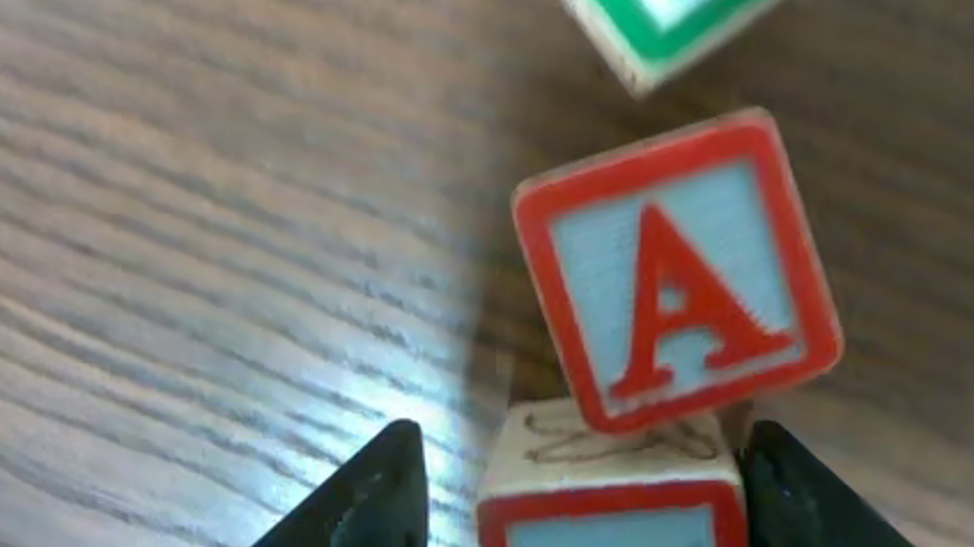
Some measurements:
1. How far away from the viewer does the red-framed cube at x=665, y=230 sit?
8 cm.
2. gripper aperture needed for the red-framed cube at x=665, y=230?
3 cm.
